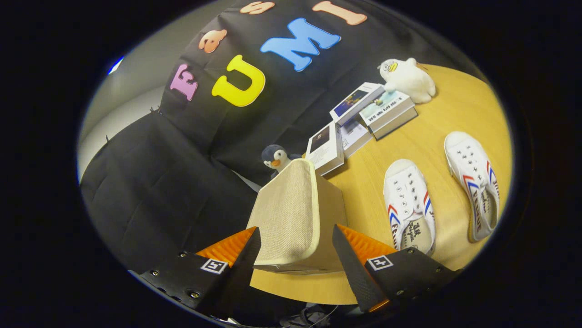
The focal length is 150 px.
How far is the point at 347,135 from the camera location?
20.63 inches

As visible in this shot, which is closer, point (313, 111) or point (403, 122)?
point (403, 122)

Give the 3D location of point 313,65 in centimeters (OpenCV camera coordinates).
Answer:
(9.5, -62.2, 59.5)

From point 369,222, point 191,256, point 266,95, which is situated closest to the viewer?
point 191,256

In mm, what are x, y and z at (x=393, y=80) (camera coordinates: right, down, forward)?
(304, -314, 301)

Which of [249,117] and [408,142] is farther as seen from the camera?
[249,117]

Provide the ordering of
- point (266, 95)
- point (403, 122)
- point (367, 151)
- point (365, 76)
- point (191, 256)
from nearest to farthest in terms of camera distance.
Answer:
point (191, 256) → point (403, 122) → point (367, 151) → point (365, 76) → point (266, 95)

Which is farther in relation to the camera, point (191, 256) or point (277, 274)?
point (277, 274)

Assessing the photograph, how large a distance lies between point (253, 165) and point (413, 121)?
105.5 centimetres

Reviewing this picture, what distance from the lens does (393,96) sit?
1.087 ft

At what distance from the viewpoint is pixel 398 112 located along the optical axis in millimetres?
311

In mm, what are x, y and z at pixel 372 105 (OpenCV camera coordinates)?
(259, -249, 412)

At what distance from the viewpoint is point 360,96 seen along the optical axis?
46.2 cm

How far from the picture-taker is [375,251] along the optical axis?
0.267 feet

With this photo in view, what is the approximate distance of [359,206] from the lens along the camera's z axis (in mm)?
326

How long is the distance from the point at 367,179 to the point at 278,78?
73.2 cm

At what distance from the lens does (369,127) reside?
0.397 m

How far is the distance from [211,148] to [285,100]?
727 millimetres

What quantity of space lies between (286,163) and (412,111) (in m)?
0.511

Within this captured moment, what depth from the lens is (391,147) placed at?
1.128 feet

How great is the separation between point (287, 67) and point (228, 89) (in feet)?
1.265

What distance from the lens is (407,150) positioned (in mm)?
290

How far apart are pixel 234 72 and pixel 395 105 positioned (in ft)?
2.804
